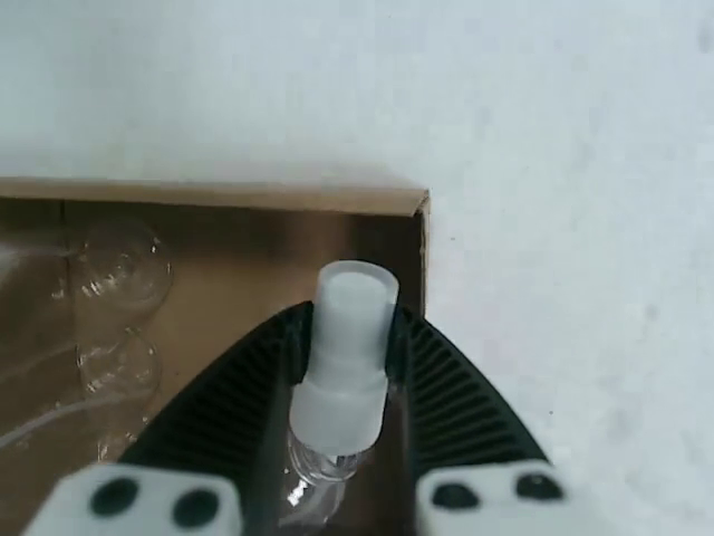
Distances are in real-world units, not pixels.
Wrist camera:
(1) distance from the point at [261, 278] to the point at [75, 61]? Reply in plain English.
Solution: That's roughly 117 mm.
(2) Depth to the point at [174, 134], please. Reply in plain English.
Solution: Roughly 204 mm.
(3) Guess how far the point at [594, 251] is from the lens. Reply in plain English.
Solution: 185 mm from the camera.
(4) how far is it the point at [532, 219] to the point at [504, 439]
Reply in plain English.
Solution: ~114 mm
